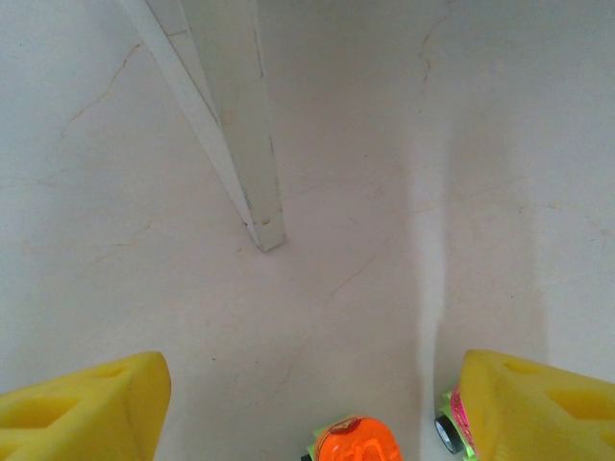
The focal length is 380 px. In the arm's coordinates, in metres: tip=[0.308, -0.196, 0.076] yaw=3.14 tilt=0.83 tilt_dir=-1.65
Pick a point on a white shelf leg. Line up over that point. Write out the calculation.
White shelf leg: pixel (255, 182)
Where the gripper would land: (303, 374)
Offset right in the picture ≈ -0.016 m
Offset up in the picture ≈ 0.050 m
Picture right, in the arm's axes = (cos(yaw), sin(yaw)) = (cos(3.14), sin(3.14)) = (-1.000, 0.002)
Picture up, in the arm's axes = (-sin(yaw), cos(yaw)) = (-0.002, -1.000)
Move = offset right × picture right + offset up × picture up = -0.016 × (-1.000, 0.002) + 0.050 × (-0.002, -1.000) = (0.016, -0.050) m
Goal = tip + move = (0.308, -0.196) + (0.016, -0.050) = (0.324, -0.246) m
Distance to move = √(0.016² + (-0.050)²) = 0.052 m
Lined up to begin with (within 0.02 m)? 0.052 ≥ 0.02, so no
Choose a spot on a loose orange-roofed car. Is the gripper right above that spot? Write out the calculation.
Loose orange-roofed car: pixel (353, 442)
Where the gripper would land: (303, 374)
Offset right in the picture ≈ 0.014 m
Offset up in the picture ≈ -0.020 m
Picture right, in the arm's axes = (cos(yaw), sin(yaw)) = (cos(3.14), sin(3.14)) = (-1.000, 0.002)
Picture up, in the arm's axes = (-sin(yaw), cos(yaw)) = (-0.002, -1.000)
Move = offset right × picture right + offset up × picture up = 0.014 × (-1.000, 0.002) + (-0.020) × (-0.002, -1.000) = (-0.014, 0.020) m
Goal = tip + move = (0.308, -0.196) + (-0.014, 0.020) = (0.294, -0.176) m
Distance to move = √((-0.014)² + 0.020²) = 0.024 m
Lined up (within 0.02 m)? 0.024 ≥ 0.02, so no
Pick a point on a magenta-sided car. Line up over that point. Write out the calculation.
Magenta-sided car: pixel (448, 430)
Where the gripper would land: (303, 374)
Offset right in the picture ≈ 0.052 m
Offset up in the picture ≈ -0.020 m
Picture right, in the arm's axes = (cos(yaw), sin(yaw)) = (cos(3.14), sin(3.14)) = (-1.000, 0.002)
Picture up, in the arm's axes = (-sin(yaw), cos(yaw)) = (-0.002, -1.000)
Move = offset right × picture right + offset up × picture up = 0.052 × (-1.000, 0.002) + (-0.020) × (-0.002, -1.000) = (-0.052, 0.020) m
Goal = tip + move = (0.308, -0.196) + (-0.052, 0.020) = (0.256, -0.176) m
Distance to move = √((-0.052)² + 0.020²) = 0.056 m
Lined up to begin with (within 0.02 m)? 0.056 ≥ 0.02, so no
